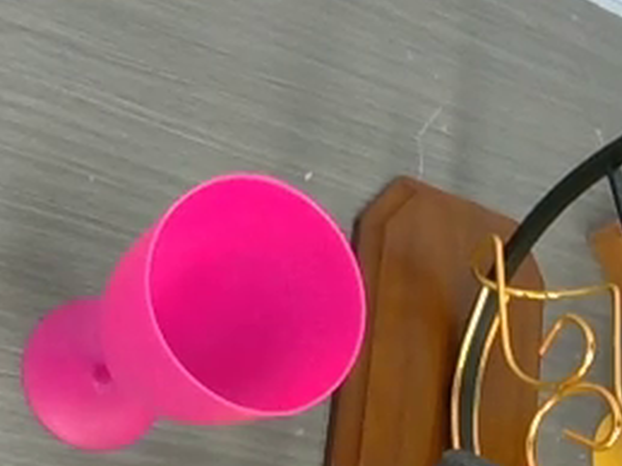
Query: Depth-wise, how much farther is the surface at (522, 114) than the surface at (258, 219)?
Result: It's 12 inches deeper.
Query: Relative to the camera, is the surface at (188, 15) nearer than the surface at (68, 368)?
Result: No.
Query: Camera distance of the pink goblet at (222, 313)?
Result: Looks like 15 inches.
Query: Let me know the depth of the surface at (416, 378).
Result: I'd say 21 inches.
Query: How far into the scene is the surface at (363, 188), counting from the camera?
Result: 22 inches or so.
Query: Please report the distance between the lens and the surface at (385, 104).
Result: About 23 inches.
